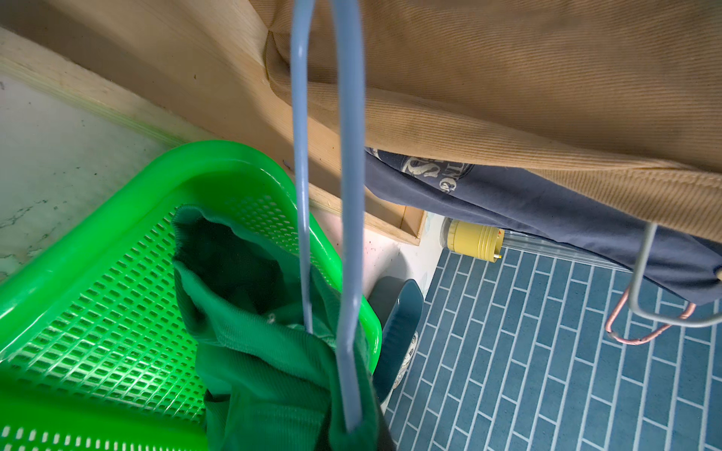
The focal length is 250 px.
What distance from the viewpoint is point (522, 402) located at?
661 mm

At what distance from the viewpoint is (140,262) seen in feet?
0.72

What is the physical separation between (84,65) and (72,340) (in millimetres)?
191

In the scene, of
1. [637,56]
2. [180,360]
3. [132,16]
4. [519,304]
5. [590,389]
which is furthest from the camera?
[519,304]

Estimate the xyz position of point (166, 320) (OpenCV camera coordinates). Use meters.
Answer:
(-0.180, 0.071, 0.245)

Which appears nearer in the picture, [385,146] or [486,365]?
[385,146]

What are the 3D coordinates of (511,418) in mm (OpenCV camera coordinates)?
(416, 431, 659)

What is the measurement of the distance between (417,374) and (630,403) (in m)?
0.49

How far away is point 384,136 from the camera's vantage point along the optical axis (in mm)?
194

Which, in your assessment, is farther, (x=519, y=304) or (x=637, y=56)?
(x=519, y=304)

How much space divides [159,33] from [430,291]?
2.804ft

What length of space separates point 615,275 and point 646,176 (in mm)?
788

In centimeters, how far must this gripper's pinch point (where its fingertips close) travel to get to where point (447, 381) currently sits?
79.7

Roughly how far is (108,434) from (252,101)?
0.32 metres

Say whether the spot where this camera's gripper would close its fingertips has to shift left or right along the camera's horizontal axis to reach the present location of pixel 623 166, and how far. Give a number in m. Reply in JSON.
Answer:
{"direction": "right", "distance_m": 0.126}

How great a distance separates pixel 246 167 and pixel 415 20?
0.508 ft

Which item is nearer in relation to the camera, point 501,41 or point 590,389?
point 501,41

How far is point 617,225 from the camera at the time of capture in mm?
223

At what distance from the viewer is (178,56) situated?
0.21 meters

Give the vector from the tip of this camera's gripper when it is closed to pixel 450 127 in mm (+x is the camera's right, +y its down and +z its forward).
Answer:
(62, -118, 65)

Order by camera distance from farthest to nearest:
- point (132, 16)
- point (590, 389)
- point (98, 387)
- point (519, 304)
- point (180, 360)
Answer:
point (519, 304) > point (590, 389) > point (180, 360) > point (98, 387) > point (132, 16)

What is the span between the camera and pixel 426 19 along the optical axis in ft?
0.57

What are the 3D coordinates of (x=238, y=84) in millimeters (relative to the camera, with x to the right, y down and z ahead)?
(-113, -146, 250)

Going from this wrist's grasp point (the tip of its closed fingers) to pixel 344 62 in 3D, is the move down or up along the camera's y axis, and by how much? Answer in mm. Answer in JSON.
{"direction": "up", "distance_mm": 86}

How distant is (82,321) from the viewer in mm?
201

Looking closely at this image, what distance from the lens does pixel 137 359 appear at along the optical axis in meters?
0.23

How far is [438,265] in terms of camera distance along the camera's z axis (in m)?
0.89
